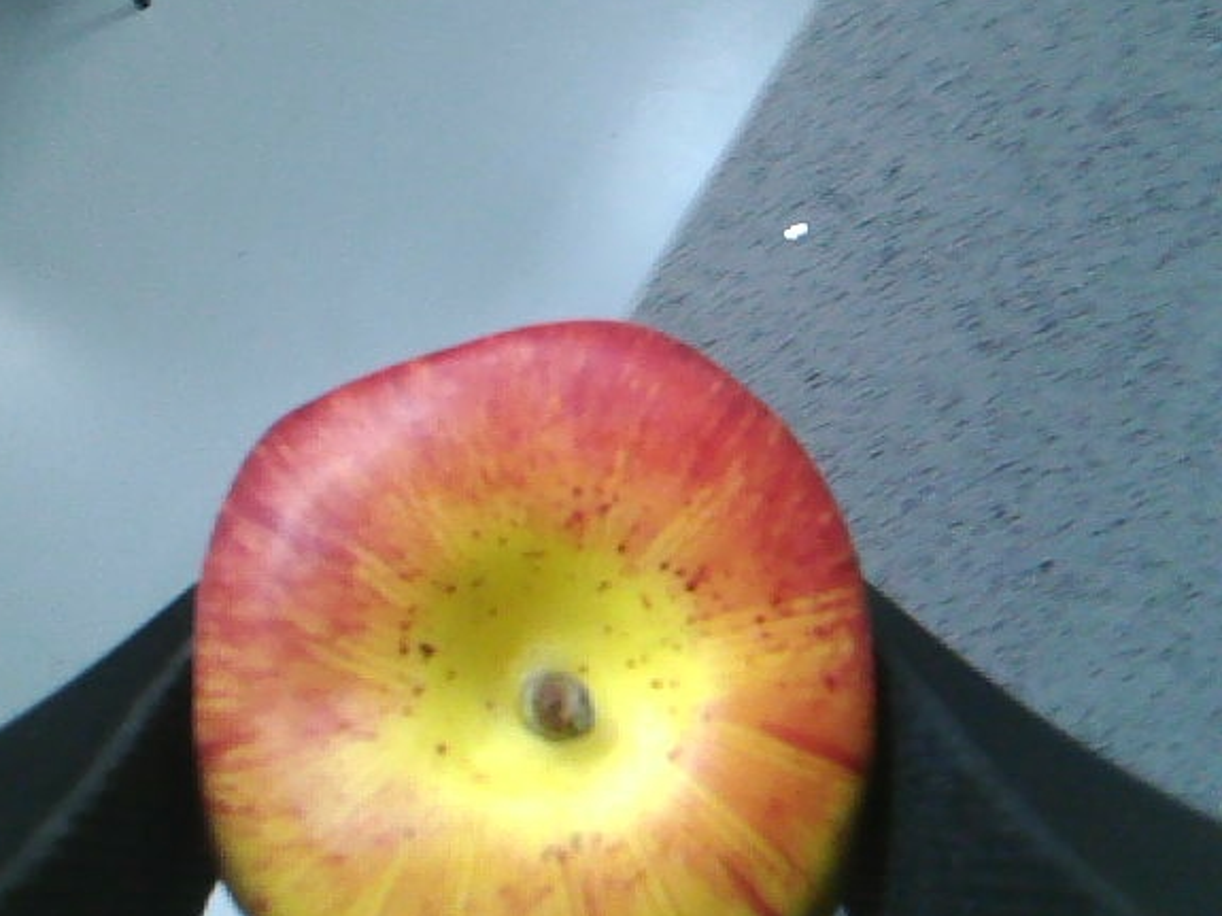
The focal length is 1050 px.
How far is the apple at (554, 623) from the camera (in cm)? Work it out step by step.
Physical span ≈ 6.0 cm
Edge pixels: (198, 623), (866, 623)
Apparent span = 866 - 198 = 668 px
Depth = focal length · physical span / apparent span = 1050 · 6.0 / 668 = 9.4 cm
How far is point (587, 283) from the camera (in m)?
1.284
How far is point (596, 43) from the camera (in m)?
1.404
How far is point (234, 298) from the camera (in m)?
1.307
